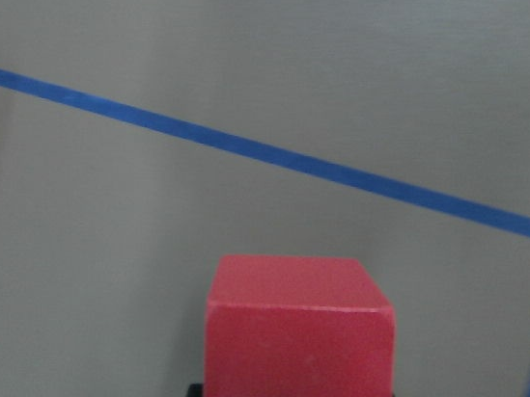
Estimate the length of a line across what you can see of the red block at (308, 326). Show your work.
True size ≈ 5.0 cm
Opposite edges: (206, 326), (394, 326)
Size in the image = 394 − 206 = 188 px
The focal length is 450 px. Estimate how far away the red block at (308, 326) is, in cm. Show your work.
Distance = focal length × true size ÷ size in the image = 450 × 5.0 ÷ 188 = 12.0 cm
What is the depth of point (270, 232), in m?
0.249
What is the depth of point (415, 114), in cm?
23.5
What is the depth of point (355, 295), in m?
0.128
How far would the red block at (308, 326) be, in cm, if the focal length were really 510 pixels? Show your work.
Distance = focal length × true size ÷ size in the image = 510 × 5.0 ÷ 188 = 13.6 cm
